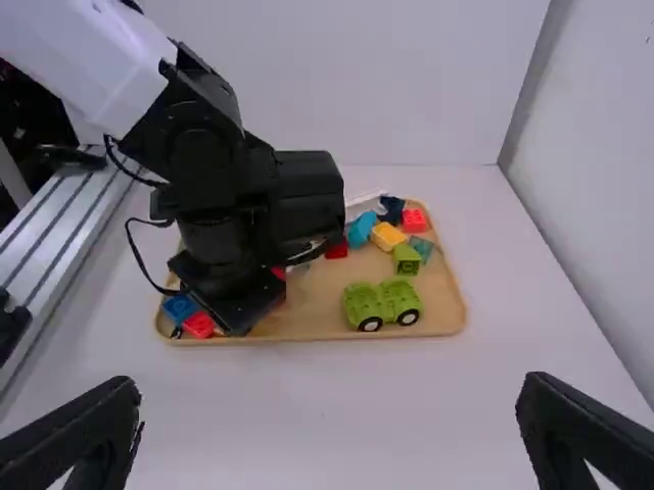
Q1. From the camera, how far is the surface at (282, 447) in cm?
A1. 38.3 cm

Q2. How long would a straight line from the green car located at (382, 303) to the surface at (250, 368) be in cm?
A2. 17.0 cm

Q3. camera to the surface at (356, 313) distance pls
Report lengths in cm.
A3. 47.2 cm

Q4. Has the surface at (437, 215) got more than 30 cm of space between it and the camera? Answer yes or no.
A4. yes

Q5. In terms of distance to the camera, which is greater: the surface at (208, 148) or the green car located at (382, 303)?
A5. the green car located at (382, 303)

Q6. When you look at this picture and think about how far things are from the camera, which would you say is nearer, the surface at (191, 149) or the surface at (250, 368)?
A6. the surface at (191, 149)

Q7. Measure the straight-line distance from the surface at (208, 148) to the surface at (282, 447). Report lengths in cm.
A7. 29.0 cm

Q8. Report the depth value at the surface at (160, 322). Report lengths in cm.
A8. 48.1 cm

